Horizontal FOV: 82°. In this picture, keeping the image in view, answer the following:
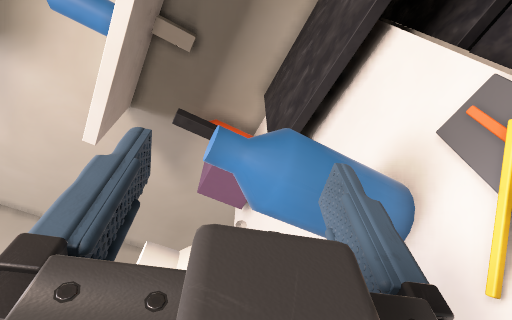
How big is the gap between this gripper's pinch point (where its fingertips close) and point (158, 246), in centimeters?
19.0

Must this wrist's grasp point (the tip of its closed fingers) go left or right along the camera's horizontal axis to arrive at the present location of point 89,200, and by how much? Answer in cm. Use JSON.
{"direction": "left", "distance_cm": 4.6}

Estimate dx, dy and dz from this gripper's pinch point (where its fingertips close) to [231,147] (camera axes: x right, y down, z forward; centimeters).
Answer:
(-1.7, -1.7, 14.0)

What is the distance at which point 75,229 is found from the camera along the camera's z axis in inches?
3.36

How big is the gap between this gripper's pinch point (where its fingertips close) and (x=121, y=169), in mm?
63

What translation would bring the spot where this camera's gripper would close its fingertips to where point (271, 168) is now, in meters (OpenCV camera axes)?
(0.023, 0.004, 0.131)

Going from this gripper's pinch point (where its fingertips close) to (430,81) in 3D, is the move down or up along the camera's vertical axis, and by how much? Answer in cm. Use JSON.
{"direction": "up", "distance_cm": 10.9}

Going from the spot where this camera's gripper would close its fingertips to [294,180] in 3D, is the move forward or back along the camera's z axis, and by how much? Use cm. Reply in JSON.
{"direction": "forward", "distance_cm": 12.9}

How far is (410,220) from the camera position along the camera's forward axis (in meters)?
0.327

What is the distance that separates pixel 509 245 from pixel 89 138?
33.73 inches

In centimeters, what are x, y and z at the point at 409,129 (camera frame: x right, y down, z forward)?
(20.4, -4.1, 39.2)

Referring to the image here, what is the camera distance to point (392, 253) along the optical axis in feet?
0.343

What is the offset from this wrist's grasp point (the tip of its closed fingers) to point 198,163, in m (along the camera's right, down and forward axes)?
(-0.218, 0.009, 0.999)

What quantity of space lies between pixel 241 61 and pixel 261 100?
0.484 ft

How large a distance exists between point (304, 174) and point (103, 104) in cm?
63.3

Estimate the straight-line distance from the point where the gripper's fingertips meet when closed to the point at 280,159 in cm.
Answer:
13.5

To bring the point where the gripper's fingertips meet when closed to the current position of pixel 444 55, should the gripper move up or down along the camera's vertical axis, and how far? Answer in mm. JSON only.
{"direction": "up", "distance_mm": 142}

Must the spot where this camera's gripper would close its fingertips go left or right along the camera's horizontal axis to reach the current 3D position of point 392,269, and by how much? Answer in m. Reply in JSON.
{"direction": "right", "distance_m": 0.054}

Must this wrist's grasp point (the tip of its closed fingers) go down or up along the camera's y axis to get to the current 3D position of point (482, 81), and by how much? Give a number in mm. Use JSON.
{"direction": "up", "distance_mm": 90}

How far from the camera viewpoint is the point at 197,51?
92.4cm
